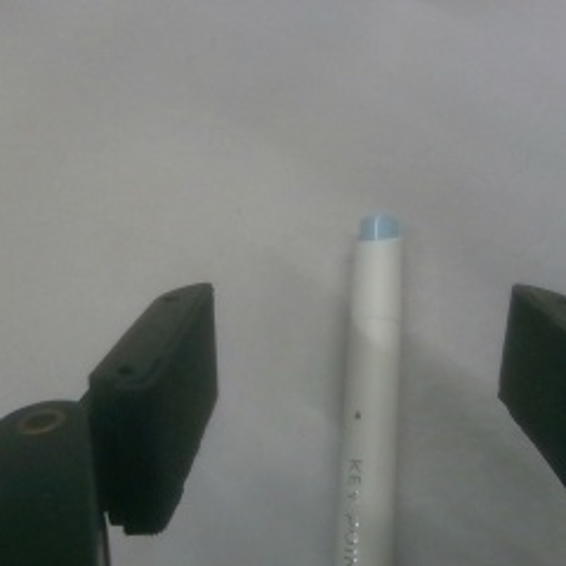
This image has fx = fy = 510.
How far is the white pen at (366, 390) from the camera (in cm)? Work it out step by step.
True size ≈ 1.2 cm
Edge pixels: (345, 389), (397, 392)
Size in the image = √((397 - 345)² + (392 - 389)²) = 52 px
Depth = focal length · true size / size in the image = 510 · 1.2 / 52 = 11.8 cm
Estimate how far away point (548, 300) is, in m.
0.088
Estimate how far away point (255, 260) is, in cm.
14.5
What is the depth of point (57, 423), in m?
0.063
